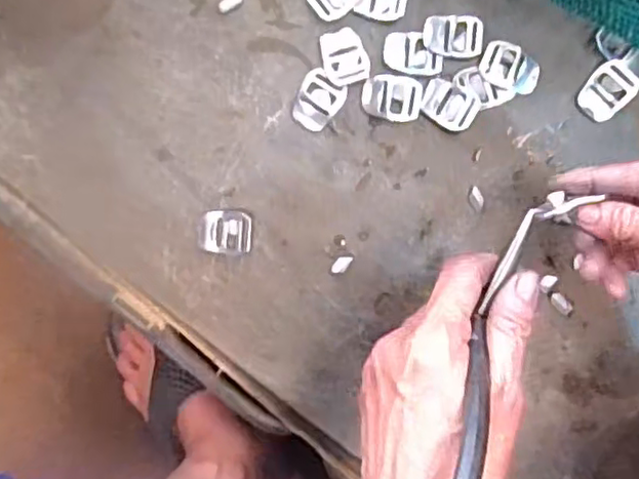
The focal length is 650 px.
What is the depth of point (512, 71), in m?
0.424
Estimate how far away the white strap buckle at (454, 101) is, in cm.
42.7
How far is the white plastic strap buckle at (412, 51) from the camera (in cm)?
42.5
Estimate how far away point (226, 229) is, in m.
0.432
